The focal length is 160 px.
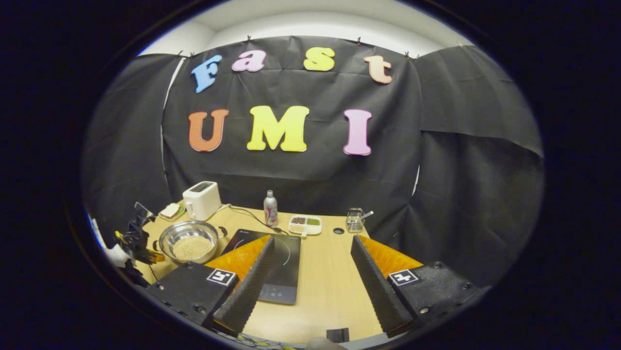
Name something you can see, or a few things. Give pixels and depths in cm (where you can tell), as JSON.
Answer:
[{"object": "pot", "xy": [189, 240], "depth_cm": 44.8}, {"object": "cooktop", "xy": [271, 262]}]

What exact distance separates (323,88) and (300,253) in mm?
969

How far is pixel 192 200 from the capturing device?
1.937ft

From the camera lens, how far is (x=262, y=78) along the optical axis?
753mm

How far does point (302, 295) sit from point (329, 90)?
3.559ft

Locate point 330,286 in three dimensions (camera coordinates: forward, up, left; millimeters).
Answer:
(382, -384, -58)

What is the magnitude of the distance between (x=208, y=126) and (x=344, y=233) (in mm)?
1086

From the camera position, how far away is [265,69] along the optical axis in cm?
73.2

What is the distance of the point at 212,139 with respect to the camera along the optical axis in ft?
2.740

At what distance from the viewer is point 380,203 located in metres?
0.914

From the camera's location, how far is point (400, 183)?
84.1 cm

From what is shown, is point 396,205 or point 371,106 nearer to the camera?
point 371,106

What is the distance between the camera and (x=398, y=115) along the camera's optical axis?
0.751 meters

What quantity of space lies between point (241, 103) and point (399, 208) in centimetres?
125.9

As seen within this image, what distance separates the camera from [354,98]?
2.539ft

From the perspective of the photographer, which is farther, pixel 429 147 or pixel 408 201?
pixel 408 201

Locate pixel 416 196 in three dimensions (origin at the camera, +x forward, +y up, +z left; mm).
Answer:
(794, -117, -638)

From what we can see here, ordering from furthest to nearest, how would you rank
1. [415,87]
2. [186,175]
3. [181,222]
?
[186,175]
[415,87]
[181,222]
